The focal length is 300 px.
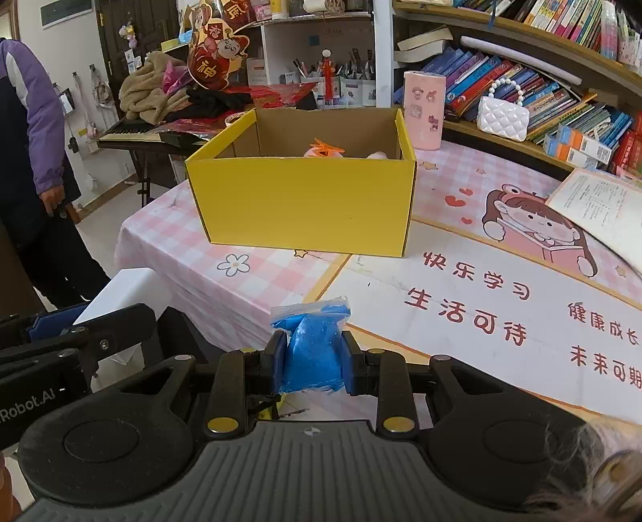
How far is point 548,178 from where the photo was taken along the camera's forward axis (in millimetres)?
485

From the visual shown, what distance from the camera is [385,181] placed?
26.8 centimetres

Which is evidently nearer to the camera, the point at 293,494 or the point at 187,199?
the point at 293,494

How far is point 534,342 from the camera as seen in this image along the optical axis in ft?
0.763

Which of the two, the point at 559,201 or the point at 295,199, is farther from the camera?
the point at 559,201

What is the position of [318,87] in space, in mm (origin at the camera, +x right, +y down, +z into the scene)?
(23, -530, 776)

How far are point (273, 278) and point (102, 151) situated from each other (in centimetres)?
256.2

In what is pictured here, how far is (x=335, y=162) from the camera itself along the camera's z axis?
26.4 centimetres

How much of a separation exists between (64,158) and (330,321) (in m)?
0.988

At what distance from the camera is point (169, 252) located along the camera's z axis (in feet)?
1.207

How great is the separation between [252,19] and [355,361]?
3.461 ft

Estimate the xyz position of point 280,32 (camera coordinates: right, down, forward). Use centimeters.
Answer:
(-10.1, -77.1, 76.0)

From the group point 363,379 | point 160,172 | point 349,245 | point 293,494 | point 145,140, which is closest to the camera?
point 293,494

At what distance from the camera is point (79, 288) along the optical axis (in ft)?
2.613

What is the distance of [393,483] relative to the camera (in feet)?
0.133

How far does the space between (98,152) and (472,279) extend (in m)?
2.729

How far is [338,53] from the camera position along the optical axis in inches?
33.34

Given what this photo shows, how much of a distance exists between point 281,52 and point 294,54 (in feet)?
0.225

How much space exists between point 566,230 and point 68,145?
9.200 feet

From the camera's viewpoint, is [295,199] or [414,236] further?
[414,236]

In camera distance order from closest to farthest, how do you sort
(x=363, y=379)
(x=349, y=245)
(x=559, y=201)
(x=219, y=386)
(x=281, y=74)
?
(x=219, y=386) < (x=363, y=379) < (x=349, y=245) < (x=559, y=201) < (x=281, y=74)

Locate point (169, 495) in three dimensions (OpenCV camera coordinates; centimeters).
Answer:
(-2.4, 3.8, 3.5)

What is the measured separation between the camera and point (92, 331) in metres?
0.098
